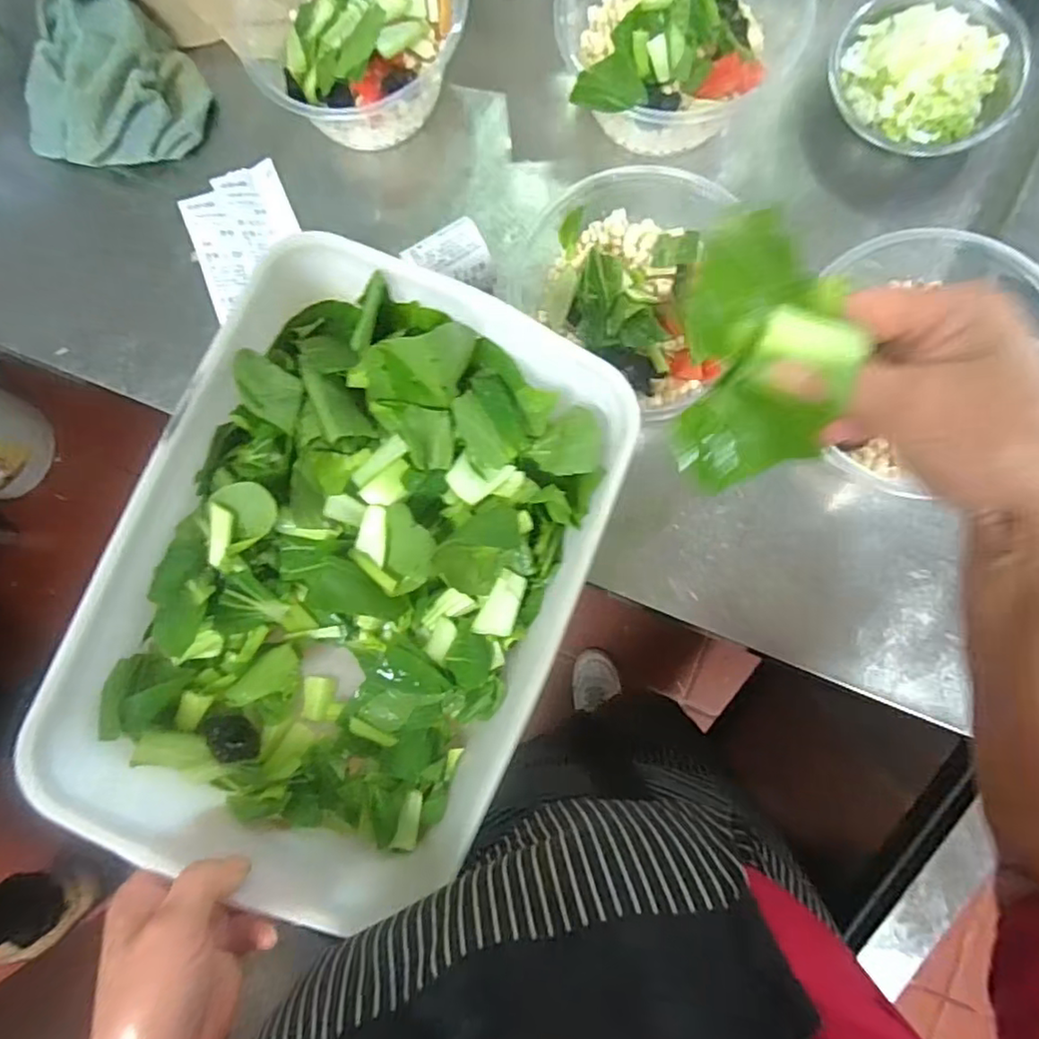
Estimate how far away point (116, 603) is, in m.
0.306
